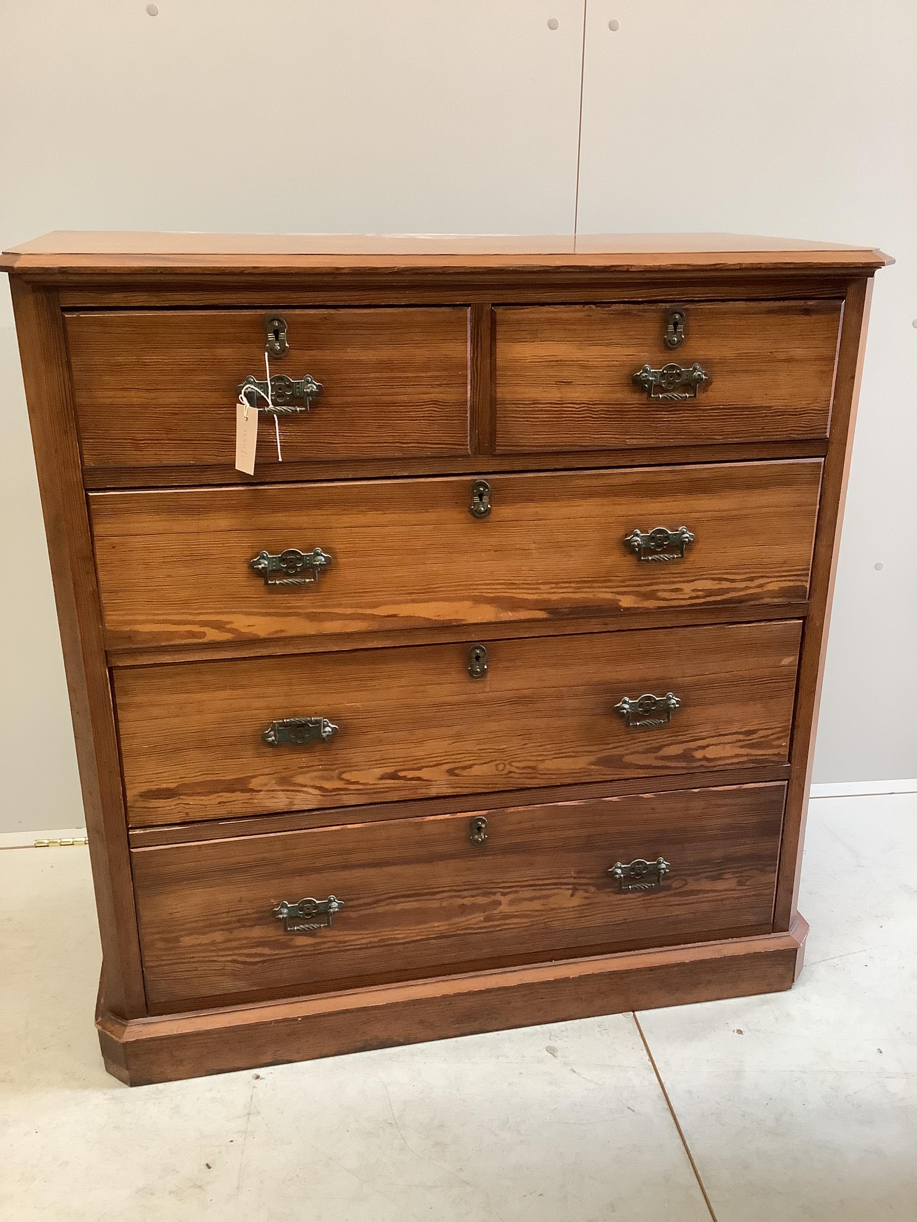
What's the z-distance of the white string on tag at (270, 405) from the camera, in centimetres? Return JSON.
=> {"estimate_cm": 183.9}
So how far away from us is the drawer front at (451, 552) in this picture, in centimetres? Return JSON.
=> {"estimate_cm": 195.7}
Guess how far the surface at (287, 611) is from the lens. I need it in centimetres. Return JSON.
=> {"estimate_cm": 193.7}
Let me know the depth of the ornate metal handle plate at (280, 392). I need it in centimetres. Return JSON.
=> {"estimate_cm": 183.3}
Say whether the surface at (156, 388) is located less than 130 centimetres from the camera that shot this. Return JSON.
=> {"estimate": false}
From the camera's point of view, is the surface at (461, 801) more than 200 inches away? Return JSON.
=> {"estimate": false}
